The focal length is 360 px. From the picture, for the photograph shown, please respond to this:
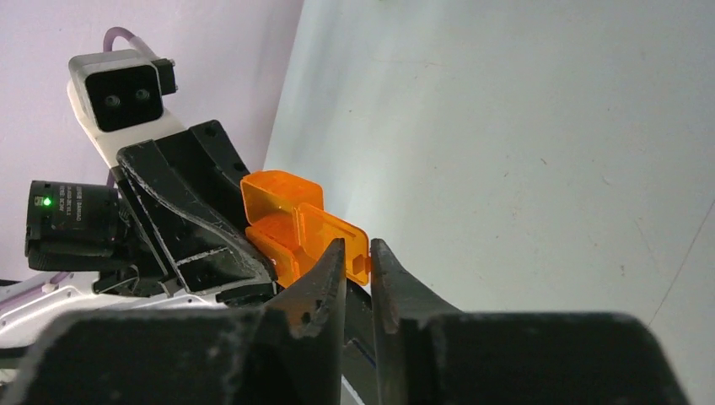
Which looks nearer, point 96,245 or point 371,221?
point 96,245

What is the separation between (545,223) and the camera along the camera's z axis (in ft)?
1.074

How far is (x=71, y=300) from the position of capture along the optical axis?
35.7cm

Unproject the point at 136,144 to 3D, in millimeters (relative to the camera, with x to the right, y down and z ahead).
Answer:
(-136, -36, 218)

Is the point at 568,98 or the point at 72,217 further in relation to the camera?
the point at 568,98

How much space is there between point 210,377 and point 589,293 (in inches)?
13.37

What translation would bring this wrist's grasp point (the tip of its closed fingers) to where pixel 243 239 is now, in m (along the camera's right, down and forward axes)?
(-0.062, 0.002, 0.044)

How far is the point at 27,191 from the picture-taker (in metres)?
0.601

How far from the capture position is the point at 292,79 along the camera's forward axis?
701 millimetres

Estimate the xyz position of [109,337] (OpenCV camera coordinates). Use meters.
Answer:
(-0.023, 0.012, 0.033)

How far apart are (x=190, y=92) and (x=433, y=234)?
21.22 inches

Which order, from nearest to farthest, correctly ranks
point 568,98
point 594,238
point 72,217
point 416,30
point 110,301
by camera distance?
point 72,217
point 594,238
point 568,98
point 110,301
point 416,30

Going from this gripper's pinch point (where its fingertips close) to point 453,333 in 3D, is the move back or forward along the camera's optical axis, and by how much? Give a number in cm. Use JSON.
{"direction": "back", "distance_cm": 11.6}

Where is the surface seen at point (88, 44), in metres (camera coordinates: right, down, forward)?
(-0.432, -0.254, 0.571)

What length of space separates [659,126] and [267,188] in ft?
0.945

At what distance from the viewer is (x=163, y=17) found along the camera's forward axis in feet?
2.001

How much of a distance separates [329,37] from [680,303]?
576 millimetres

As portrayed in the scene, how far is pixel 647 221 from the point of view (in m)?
0.271

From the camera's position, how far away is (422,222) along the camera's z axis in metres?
0.437

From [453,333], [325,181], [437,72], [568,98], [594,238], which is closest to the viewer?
[453,333]

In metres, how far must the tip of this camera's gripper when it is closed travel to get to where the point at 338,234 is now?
0.010

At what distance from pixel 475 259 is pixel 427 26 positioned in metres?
0.289

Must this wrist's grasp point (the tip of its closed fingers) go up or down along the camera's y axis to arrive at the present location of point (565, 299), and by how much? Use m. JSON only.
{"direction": "down", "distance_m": 0.066}

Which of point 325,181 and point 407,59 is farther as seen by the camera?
point 325,181

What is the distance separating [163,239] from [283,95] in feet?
1.838

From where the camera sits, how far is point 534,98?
0.341 m

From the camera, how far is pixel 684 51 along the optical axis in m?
0.260
